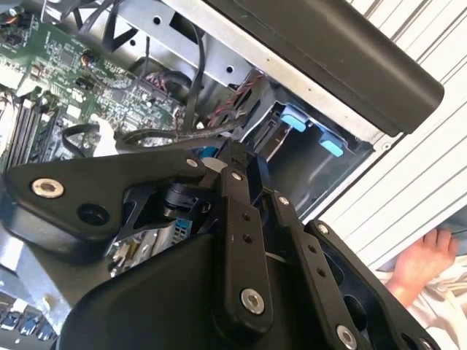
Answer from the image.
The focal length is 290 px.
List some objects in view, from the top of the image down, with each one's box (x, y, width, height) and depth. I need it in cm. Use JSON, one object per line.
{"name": "green motherboard", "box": [0, 15, 182, 146], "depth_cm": 28.9}
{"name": "black cable", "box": [182, 23, 24, 108], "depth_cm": 22.5}
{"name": "black cable", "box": [159, 71, 34, 18], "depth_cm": 29.2}

